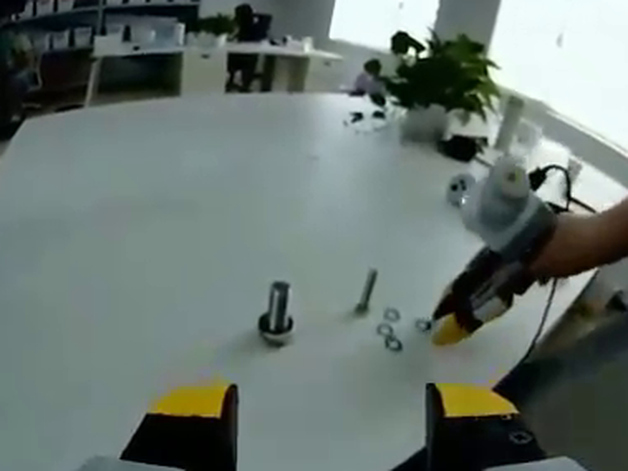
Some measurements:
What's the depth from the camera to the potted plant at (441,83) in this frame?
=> 91.0 cm
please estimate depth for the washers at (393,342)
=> 36.6 cm
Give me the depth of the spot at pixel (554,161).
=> 127.4 cm
